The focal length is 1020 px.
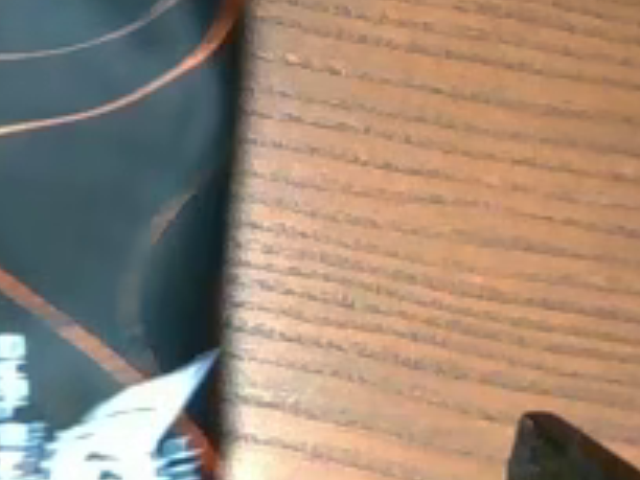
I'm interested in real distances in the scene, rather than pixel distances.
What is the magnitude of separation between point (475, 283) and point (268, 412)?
47mm

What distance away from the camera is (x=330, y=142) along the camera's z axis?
0.18 m

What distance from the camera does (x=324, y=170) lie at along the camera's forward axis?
7.19 inches

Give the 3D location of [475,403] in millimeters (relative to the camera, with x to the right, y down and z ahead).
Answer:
(29, 31, 209)

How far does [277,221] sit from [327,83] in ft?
0.09

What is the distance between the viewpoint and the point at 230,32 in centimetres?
16.8

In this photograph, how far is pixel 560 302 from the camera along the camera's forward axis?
0.20m

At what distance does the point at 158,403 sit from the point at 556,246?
8.0 cm

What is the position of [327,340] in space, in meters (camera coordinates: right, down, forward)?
(0.001, 0.019, 0.198)

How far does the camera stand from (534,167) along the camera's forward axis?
7.44 inches

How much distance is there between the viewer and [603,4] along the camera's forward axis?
0.18 meters

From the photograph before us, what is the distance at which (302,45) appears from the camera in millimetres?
172

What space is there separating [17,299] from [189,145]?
0.144 ft

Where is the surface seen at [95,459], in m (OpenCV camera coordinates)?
(-0.045, 0.043, 0.202)

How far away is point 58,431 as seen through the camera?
0.20 meters

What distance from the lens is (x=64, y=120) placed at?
0.560ft
